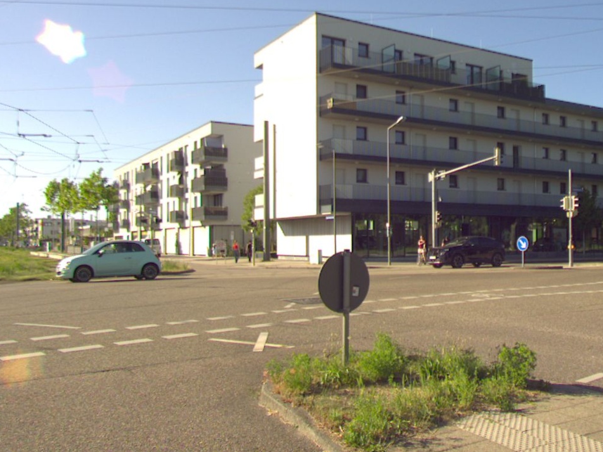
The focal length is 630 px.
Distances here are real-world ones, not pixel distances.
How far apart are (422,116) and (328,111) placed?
8.71 meters

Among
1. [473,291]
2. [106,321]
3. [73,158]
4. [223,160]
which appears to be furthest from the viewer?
[223,160]

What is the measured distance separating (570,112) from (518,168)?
32.8ft

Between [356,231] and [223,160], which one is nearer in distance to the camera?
[356,231]

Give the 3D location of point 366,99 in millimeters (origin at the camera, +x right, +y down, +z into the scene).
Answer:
(4611, -8538, 43941)

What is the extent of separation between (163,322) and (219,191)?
54105mm

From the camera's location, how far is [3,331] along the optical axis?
1024 cm

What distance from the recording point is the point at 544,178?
5137 cm

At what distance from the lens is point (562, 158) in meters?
52.4

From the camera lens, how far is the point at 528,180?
50.5 metres

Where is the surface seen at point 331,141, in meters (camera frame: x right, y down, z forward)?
(2.12, -5.56, 42.62)

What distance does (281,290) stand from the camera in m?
16.4

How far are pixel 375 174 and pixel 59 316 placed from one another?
33.9 metres

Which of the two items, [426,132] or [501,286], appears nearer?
[501,286]

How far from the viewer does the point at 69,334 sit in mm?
9956

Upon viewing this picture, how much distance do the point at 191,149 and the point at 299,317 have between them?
64.6 m

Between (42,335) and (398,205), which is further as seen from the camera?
(398,205)

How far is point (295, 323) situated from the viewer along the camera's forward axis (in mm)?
10301

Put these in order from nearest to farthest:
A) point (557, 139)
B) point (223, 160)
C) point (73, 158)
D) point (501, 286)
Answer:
point (501, 286) < point (73, 158) < point (557, 139) < point (223, 160)

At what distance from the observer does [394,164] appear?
142ft

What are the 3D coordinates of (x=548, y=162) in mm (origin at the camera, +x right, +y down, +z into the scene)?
(21079, -5294, 51708)

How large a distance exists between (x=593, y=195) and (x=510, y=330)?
4045cm

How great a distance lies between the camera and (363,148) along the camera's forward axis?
43681 mm
